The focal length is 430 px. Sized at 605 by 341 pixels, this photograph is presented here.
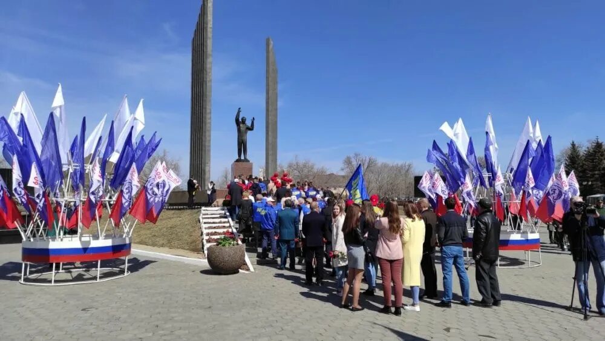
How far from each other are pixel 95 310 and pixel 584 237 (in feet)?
25.2

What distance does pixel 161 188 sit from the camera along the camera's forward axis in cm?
1023

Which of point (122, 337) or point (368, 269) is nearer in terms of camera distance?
point (122, 337)

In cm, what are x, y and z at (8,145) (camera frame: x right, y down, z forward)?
(-600, -51, 872)

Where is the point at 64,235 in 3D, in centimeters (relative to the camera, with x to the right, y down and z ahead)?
(-642, 175, 1151)

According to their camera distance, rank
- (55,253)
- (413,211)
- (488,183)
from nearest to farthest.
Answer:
1. (413,211)
2. (55,253)
3. (488,183)

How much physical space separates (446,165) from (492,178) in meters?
1.33

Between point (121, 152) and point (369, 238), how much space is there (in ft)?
19.2

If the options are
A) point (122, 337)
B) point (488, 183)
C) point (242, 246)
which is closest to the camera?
point (122, 337)

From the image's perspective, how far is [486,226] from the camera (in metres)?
6.92

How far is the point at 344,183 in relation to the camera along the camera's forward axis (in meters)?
72.8

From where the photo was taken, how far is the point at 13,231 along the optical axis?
19.8 meters

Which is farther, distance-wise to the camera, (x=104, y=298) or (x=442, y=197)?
(x=442, y=197)

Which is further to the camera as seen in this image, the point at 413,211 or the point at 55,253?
the point at 55,253

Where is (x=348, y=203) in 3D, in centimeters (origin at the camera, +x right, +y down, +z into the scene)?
(102, 74, 945)

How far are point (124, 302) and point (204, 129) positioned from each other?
78.7 ft

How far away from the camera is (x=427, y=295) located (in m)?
7.70

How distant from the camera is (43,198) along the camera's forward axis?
8.73 m

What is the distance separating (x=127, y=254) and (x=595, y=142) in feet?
185

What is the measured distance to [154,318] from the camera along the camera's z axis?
6324 millimetres

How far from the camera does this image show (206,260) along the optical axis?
12.1 metres

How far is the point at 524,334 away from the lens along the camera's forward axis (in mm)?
5555

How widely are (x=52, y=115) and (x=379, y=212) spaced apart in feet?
22.8
